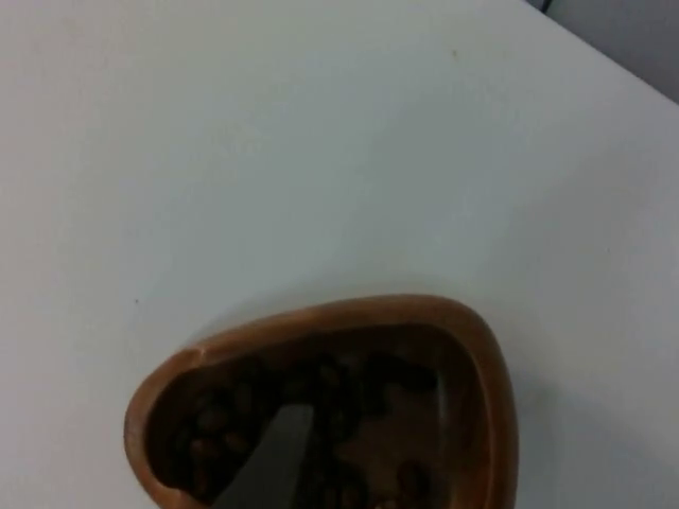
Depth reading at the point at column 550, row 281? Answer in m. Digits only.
0.191
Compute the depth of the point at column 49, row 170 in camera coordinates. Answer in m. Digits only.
0.197
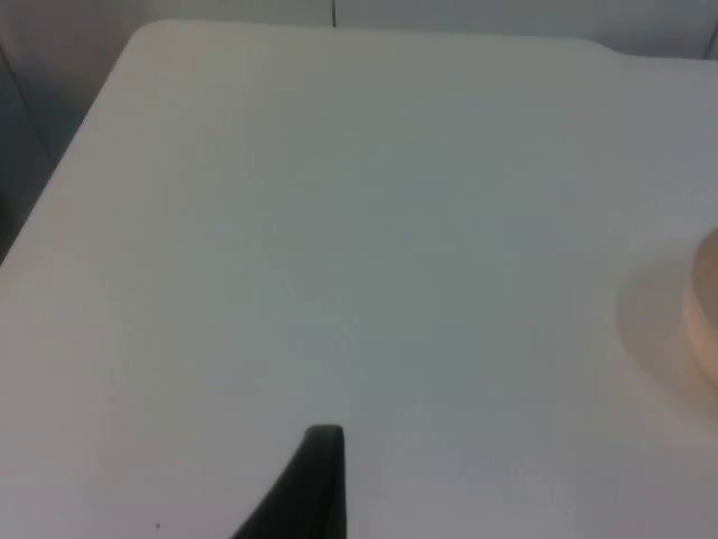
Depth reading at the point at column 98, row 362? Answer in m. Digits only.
0.469
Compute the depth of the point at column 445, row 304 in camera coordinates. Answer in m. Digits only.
0.505
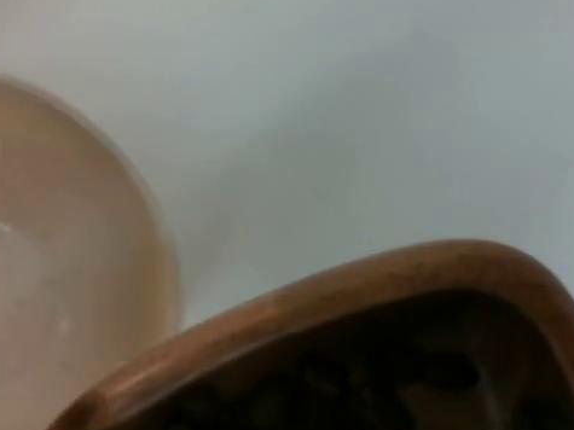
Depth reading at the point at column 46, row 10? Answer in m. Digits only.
0.398
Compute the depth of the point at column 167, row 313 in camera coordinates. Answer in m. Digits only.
0.363
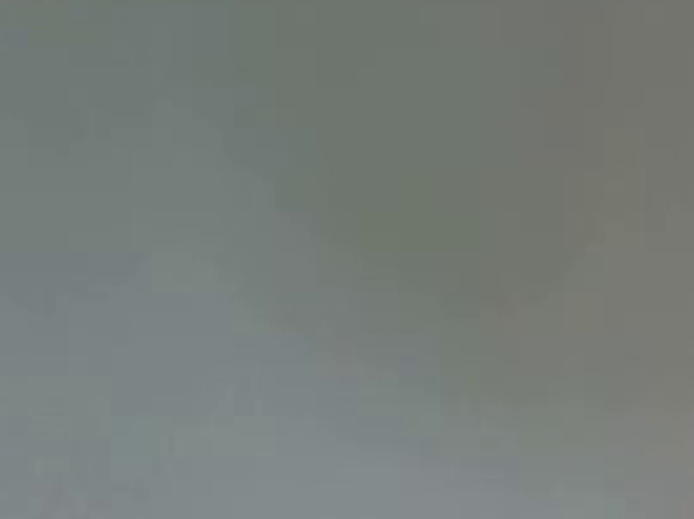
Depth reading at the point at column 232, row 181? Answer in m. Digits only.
0.238
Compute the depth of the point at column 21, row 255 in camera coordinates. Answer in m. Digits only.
0.235
